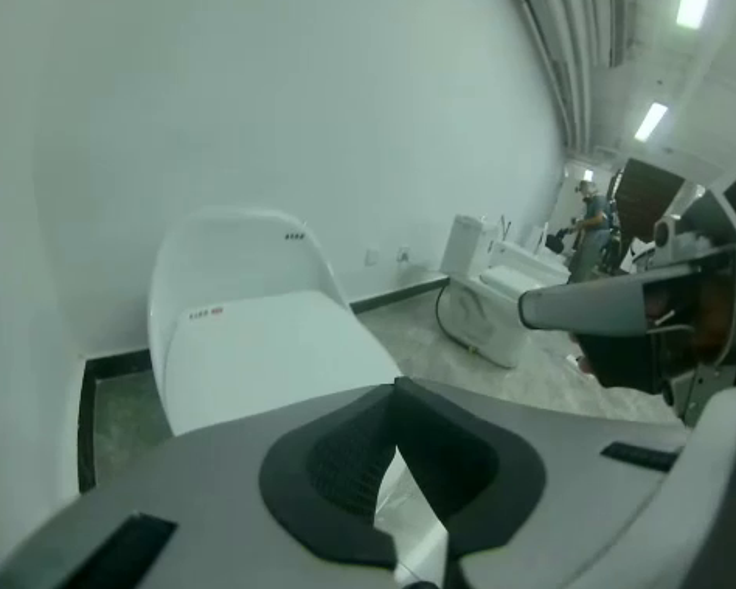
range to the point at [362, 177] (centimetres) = 91.0
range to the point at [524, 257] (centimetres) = 155.9
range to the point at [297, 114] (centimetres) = 62.8
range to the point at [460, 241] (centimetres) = 106.5
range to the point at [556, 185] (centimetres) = 332.6
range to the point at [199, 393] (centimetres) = 27.8
